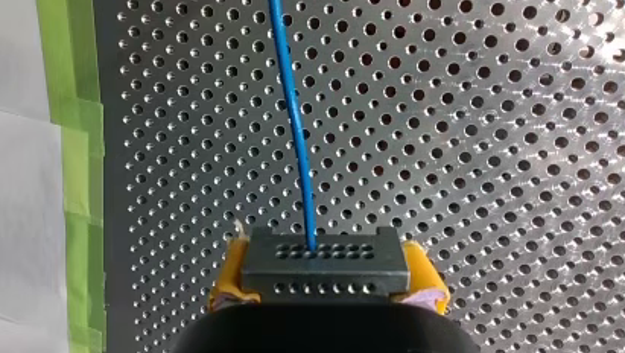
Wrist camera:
From where the camera is, is point (x=589, y=69) the more distant one compared to point (x=488, y=260)?

nope

From where the camera is, is point (x=491, y=41) the more distant one compared to point (x=160, y=64)?

nope

From where the camera is, is point (x=69, y=209) the more distant one compared to point (x=552, y=233)?

yep

Depth estimate for point (x=475, y=213), please. Roughly is fine. Reply in plain English.

Point (x=475, y=213) lies at roughly 34 centimetres from the camera.

Find the real distance, not the image one, between point (x=491, y=41) and point (x=488, y=260). Roughly is fine. Reply in plain English.

As the crow flies, point (x=491, y=41) to point (x=488, y=260) is 16 centimetres.

Work out how far point (x=160, y=64) is from point (x=589, y=69). Roughly is fine. Reply in plain English.

Point (x=160, y=64) and point (x=589, y=69) sit about 31 centimetres from each other.

